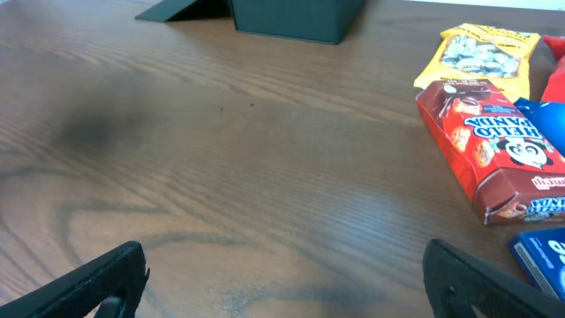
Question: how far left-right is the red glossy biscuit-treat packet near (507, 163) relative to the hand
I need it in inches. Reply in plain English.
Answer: The left/right displacement of the red glossy biscuit-treat packet near (507, 163) relative to the tool tip is 6.5 inches to the right.

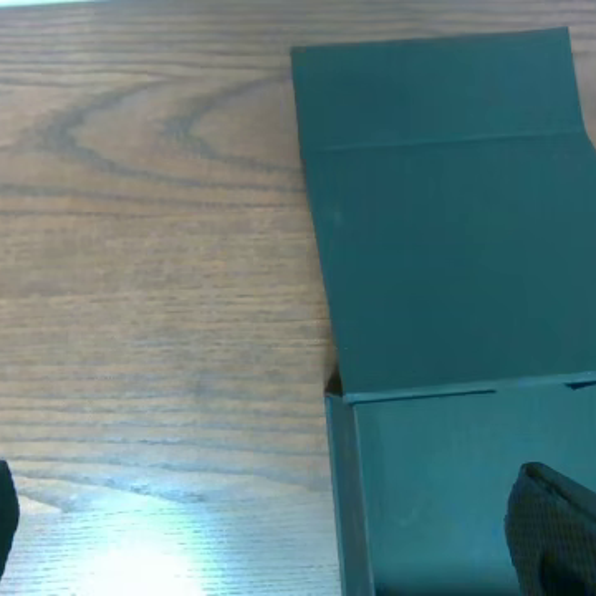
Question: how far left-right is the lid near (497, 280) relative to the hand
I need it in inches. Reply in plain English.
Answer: The left/right displacement of the lid near (497, 280) relative to the tool tip is 5.4 inches to the right.

